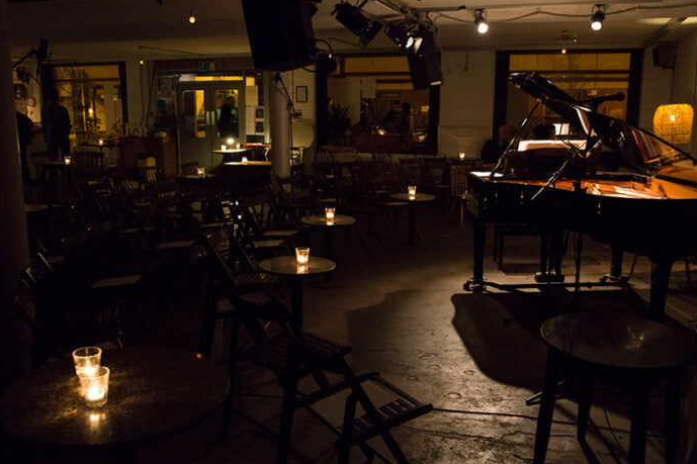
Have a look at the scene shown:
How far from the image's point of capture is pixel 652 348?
2.34 m

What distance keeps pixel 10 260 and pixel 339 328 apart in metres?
2.12

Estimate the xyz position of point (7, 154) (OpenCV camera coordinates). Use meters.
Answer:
(-1.87, -0.43, 3.37)

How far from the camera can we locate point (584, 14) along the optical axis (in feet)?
27.7

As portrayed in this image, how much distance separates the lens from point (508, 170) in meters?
5.31

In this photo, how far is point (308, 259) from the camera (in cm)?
391

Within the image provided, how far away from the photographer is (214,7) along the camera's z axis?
8790 mm

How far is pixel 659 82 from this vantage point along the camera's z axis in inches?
427

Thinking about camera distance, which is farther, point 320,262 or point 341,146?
point 341,146

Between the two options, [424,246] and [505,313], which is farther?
[424,246]

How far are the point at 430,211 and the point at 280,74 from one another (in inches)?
128

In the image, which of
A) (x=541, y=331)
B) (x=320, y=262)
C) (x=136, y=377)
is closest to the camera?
(x=136, y=377)

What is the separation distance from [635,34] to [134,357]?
10.3 meters

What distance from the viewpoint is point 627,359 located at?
2237mm

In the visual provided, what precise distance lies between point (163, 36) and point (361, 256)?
20.8 ft

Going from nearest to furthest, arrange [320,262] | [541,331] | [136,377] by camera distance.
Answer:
1. [136,377]
2. [541,331]
3. [320,262]

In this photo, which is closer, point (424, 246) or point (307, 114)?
point (424, 246)

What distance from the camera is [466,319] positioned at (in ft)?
14.9

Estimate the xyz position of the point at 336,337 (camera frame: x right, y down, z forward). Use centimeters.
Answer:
(-8, 72, 419)

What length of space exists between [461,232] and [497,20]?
10.6 feet

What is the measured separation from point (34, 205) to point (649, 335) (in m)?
5.19

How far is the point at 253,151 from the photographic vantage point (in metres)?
11.3

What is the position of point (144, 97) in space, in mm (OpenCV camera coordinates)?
(-4691, -3090, 14080)
